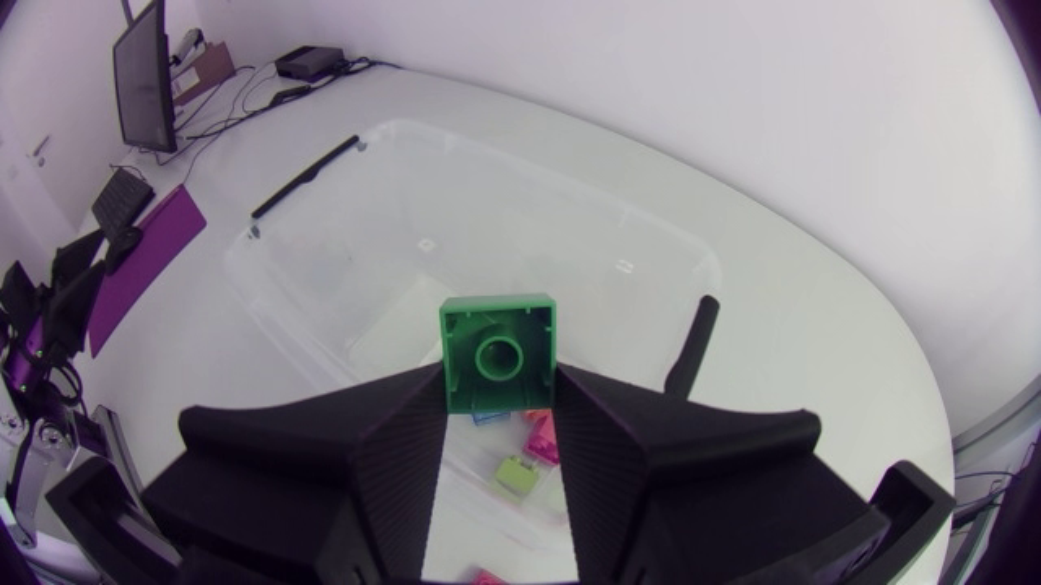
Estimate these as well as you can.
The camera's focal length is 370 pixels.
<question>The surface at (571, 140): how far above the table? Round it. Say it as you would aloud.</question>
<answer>zero inches</answer>
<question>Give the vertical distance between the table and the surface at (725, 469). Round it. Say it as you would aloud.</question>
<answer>eleven inches</answer>
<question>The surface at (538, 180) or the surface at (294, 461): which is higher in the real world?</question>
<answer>the surface at (294, 461)</answer>
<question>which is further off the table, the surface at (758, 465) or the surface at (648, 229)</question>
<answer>the surface at (758, 465)</answer>
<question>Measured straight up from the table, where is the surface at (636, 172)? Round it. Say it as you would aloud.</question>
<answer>zero inches</answer>
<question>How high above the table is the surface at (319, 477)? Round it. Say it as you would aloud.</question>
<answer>eleven inches</answer>
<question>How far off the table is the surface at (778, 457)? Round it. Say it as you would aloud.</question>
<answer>eleven inches</answer>
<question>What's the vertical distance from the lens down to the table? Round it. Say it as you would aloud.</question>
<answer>thirteen inches</answer>
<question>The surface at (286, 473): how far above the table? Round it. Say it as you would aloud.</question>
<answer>eleven inches</answer>
